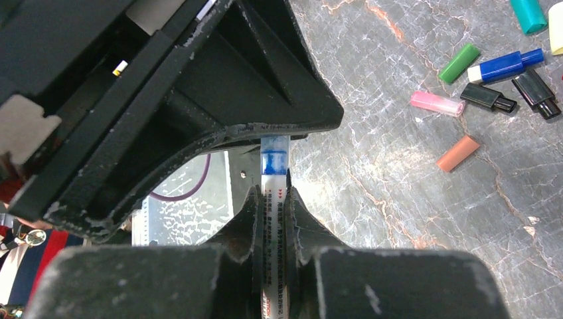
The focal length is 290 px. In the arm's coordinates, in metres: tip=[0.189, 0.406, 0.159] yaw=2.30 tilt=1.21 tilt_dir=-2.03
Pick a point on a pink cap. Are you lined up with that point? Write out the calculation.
Pink cap: at (427, 101)
Where the gripper would land if lowered vertically: (397, 199)
Error right in the image ≈ 0.036 m
Error up in the image ≈ 0.078 m
Image right, in the arm's axes = (cos(yaw), sin(yaw)) = (cos(2.30), sin(2.30)) = (-0.666, 0.746)
Image up, in the arm's axes = (-sin(yaw), cos(yaw)) = (-0.746, -0.666)
Move = error right × image right + error up × image up = 0.036 × (-0.666, 0.746) + 0.078 × (-0.746, -0.666) = (-0.082, -0.025) m
Target = tip + move = (0.189, 0.406) + (-0.082, -0.025) = (0.107, 0.381) m
Length of the move = √((-0.082)² + (-0.025)²) = 0.086 m
Lined up (within 0.02 m)? 0.086 ≥ 0.02, so no
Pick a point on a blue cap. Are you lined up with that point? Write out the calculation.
Blue cap: at (532, 58)
Where the gripper would land if lowered vertically: (397, 199)
Error right in the image ≈ 0.103 m
Error up in the image ≈ 0.089 m
Image right, in the arm's axes = (cos(yaw), sin(yaw)) = (cos(2.30), sin(2.30)) = (-0.666, 0.746)
Image up, in the arm's axes = (-sin(yaw), cos(yaw)) = (-0.746, -0.666)
Move = error right × image right + error up × image up = 0.103 × (-0.666, 0.746) + 0.089 × (-0.746, -0.666) = (-0.135, 0.018) m
Target = tip + move = (0.189, 0.406) + (-0.135, 0.018) = (0.054, 0.424) m
Length of the move = √((-0.135)² + 0.018²) = 0.136 m
Lined up (within 0.02 m)? 0.136 ≥ 0.02, so no
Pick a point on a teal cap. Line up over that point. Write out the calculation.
Teal cap: at (534, 19)
Where the gripper would land if lowered vertically: (397, 199)
Error right in the image ≈ 0.107 m
Error up in the image ≈ 0.115 m
Image right, in the arm's axes = (cos(yaw), sin(yaw)) = (cos(2.30), sin(2.30)) = (-0.666, 0.746)
Image up, in the arm's axes = (-sin(yaw), cos(yaw)) = (-0.746, -0.666)
Move = error right × image right + error up × image up = 0.107 × (-0.666, 0.746) + 0.115 × (-0.746, -0.666) = (-0.157, 0.003) m
Target = tip + move = (0.189, 0.406) + (-0.157, 0.003) = (0.032, 0.409) m
Length of the move = √((-0.157)² + 0.003²) = 0.157 m
Lined up to begin with (within 0.02 m)? 0.157 ≥ 0.02, so no
